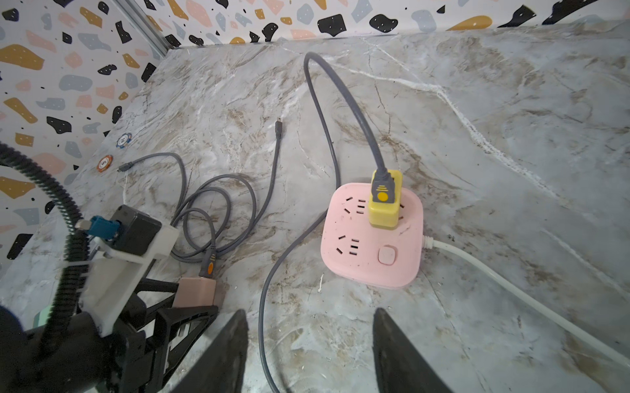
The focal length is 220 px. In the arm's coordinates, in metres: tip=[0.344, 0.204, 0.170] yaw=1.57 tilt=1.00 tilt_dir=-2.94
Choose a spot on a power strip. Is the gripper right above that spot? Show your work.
Power strip: pixel (361, 266)
Where the gripper would land: (356, 324)
Gap right in the image ≈ 0.014 m
Gap up in the image ≈ 0.046 m
Image right, in the arm's axes = (cos(yaw), sin(yaw)) = (cos(1.57), sin(1.57)) = (0.001, 1.000)
Image up, in the arm's axes = (-sin(yaw), cos(yaw)) = (-1.000, 0.001)
Move = gap right × image right + gap up × image up = 0.014 × (0.001, 1.000) + 0.046 × (-1.000, 0.001) = (-0.046, 0.014) m
Target = tip + move = (0.344, 0.204) + (-0.046, 0.014) = (0.298, 0.218) m
Length of the move = √((-0.046)² + 0.014²) = 0.048 m
Lined up (within 0.02 m)? 0.048 ≥ 0.02, so no
